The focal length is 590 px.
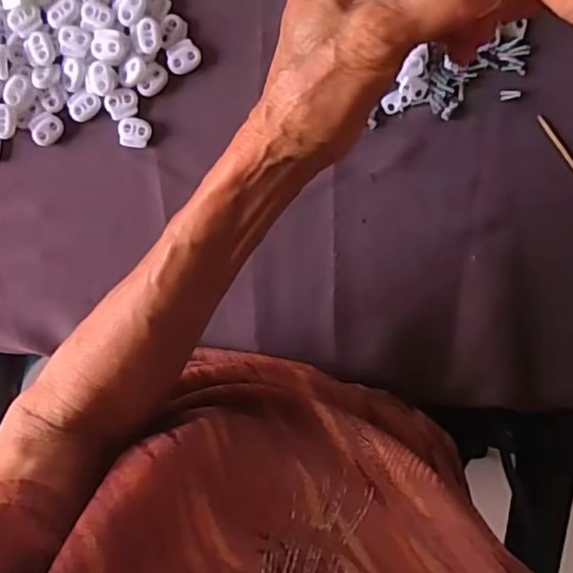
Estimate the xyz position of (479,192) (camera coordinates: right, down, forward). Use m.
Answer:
(0.127, -0.063, 0.410)

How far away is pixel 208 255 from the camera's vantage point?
285mm

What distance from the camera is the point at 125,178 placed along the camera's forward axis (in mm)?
392

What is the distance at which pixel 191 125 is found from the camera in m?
0.39

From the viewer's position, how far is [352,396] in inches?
15.95

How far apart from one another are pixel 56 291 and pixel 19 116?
12.2cm

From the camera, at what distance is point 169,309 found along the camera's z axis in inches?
11.57

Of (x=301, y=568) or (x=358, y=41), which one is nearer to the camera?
(x=358, y=41)

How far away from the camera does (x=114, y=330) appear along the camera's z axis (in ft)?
0.97

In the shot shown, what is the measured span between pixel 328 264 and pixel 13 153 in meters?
0.23

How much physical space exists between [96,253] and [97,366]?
0.418 feet

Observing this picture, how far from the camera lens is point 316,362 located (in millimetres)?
417

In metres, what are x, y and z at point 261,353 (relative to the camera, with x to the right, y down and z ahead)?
(-0.018, 0.047, 0.414)

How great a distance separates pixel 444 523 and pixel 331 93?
21.7 centimetres

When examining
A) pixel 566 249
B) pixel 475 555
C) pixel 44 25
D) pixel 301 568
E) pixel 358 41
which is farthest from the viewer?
pixel 566 249

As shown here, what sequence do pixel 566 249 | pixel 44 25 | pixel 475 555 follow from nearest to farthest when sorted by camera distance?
pixel 475 555
pixel 44 25
pixel 566 249

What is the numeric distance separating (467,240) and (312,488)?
198 millimetres

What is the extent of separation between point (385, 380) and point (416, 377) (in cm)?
2.1

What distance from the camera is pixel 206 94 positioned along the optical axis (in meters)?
0.39

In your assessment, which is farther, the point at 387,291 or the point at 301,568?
the point at 387,291

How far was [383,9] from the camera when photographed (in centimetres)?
22.4

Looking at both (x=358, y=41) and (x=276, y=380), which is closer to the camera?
(x=358, y=41)

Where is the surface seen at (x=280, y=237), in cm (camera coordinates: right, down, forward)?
(-0.5, -3.4, 40.7)
